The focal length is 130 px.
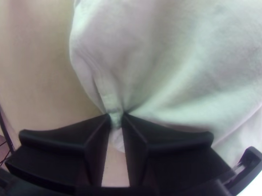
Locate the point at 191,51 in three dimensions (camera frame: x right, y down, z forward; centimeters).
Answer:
(5.1, -3.7, 9.1)

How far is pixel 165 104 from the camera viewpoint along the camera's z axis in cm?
10.3

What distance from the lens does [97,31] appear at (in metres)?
0.078

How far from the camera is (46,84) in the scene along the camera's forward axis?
0.091m

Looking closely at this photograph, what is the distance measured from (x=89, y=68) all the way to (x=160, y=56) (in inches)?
2.19

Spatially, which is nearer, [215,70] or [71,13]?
[71,13]

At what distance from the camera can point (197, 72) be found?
3.70 inches

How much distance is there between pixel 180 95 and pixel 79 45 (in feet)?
0.293

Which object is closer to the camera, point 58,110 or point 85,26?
point 85,26

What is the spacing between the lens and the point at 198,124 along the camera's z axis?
110 mm

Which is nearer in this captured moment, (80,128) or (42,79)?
(80,128)

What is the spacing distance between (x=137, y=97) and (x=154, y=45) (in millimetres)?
44

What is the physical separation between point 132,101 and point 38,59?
0.295 feet

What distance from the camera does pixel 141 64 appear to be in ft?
0.305

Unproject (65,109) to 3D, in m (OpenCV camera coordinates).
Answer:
(-0.059, 0.012, 0.101)

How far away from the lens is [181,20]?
82 mm

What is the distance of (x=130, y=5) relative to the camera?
0.073 meters

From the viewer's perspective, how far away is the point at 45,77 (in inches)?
3.48

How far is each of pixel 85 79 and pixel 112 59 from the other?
1.05 inches

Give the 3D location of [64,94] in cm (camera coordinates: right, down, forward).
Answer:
(-5.7, -0.2, 9.6)

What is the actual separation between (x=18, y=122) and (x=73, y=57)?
0.110m
